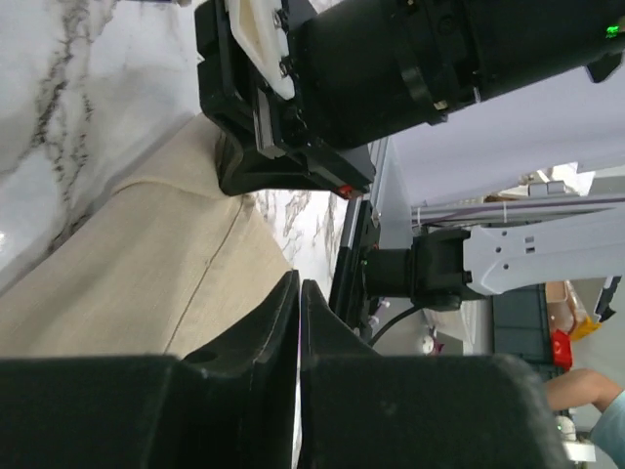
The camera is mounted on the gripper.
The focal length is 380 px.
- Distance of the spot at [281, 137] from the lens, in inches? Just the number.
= 5.0
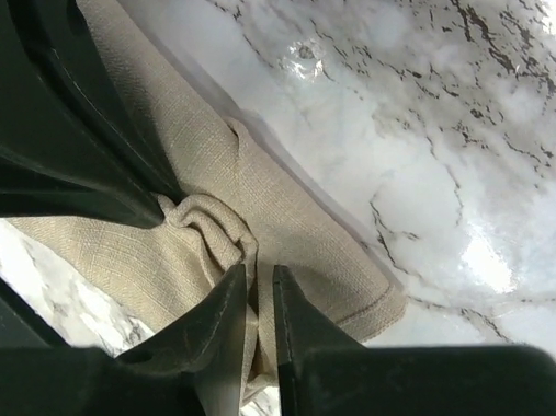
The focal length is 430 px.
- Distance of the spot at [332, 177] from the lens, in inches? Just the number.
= 5.6
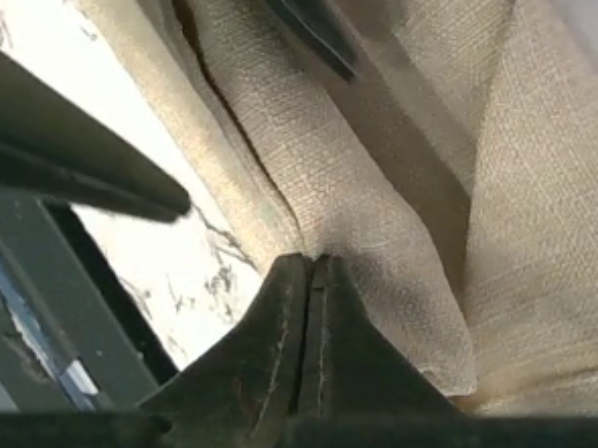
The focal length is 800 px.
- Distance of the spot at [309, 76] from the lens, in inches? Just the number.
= 5.8
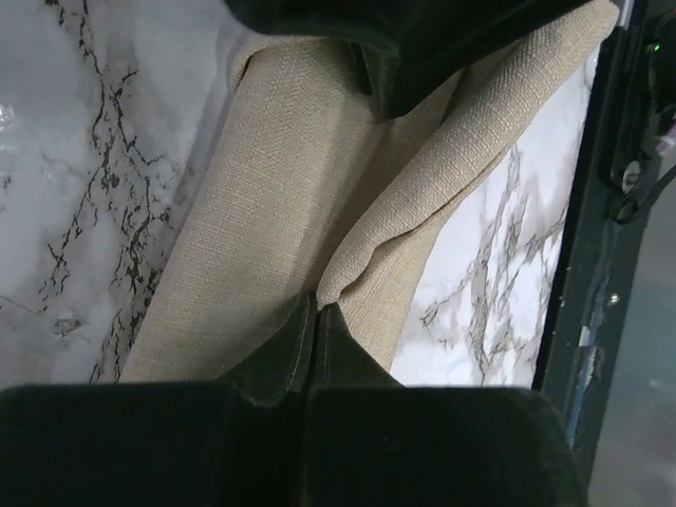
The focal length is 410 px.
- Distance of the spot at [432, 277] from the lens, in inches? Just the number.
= 8.0
